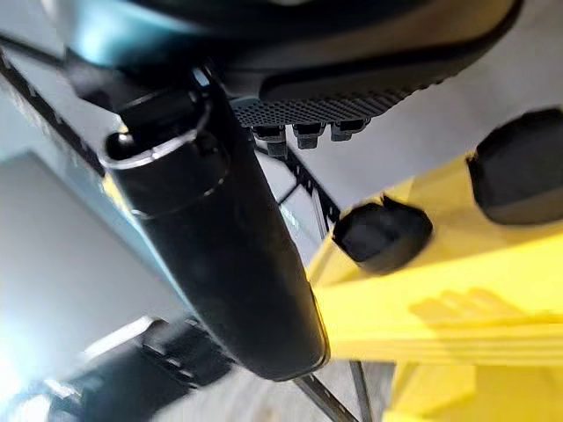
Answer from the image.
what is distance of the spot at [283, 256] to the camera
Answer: The depth is 6.7 centimetres.
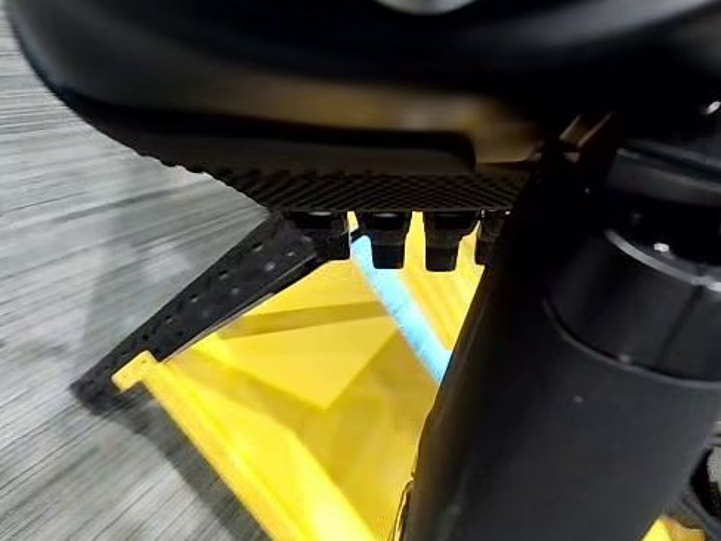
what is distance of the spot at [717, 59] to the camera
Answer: The depth is 3.9 centimetres.
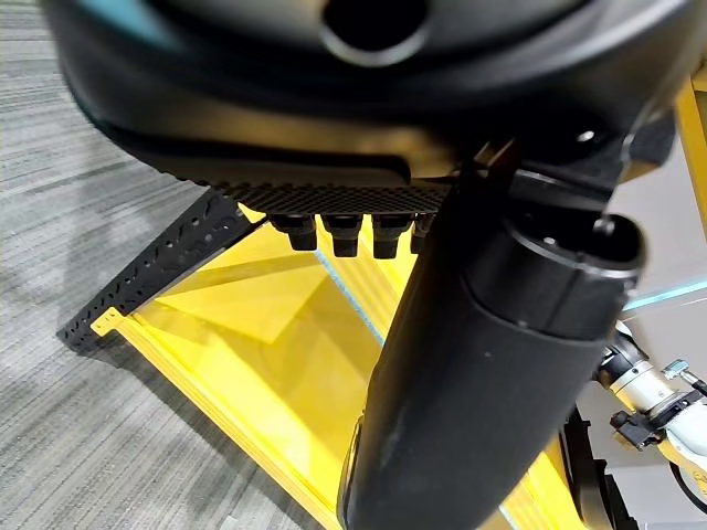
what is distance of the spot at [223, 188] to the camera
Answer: The depth is 7.0 centimetres.
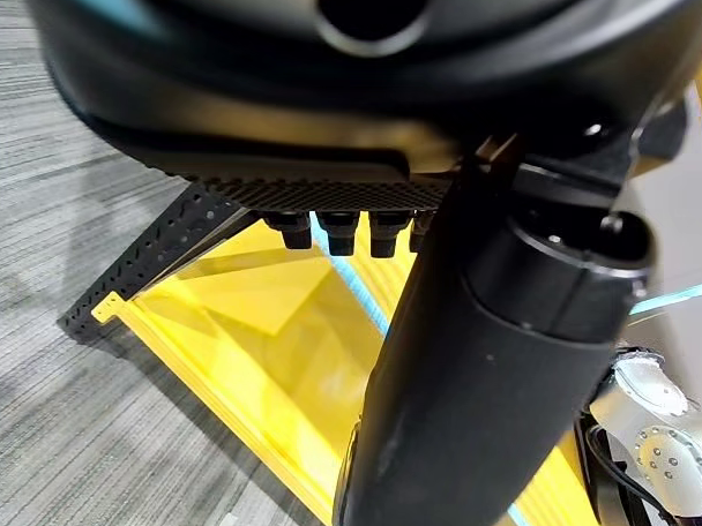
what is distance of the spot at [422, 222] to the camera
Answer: The depth is 15.2 centimetres.
